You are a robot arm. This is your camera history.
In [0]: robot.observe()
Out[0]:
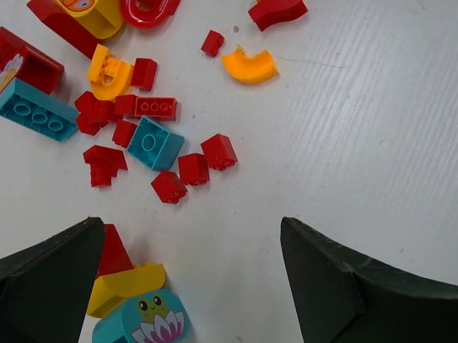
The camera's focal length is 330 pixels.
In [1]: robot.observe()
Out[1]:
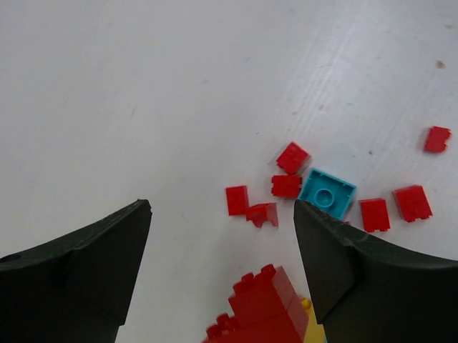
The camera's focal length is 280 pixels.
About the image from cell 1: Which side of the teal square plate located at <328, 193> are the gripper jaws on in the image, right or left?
left
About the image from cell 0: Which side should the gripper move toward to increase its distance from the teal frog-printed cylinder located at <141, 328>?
right
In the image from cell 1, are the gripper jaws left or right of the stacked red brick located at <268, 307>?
left
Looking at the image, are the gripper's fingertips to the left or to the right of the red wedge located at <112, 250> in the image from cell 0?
right
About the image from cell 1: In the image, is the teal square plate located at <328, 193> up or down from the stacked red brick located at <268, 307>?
up
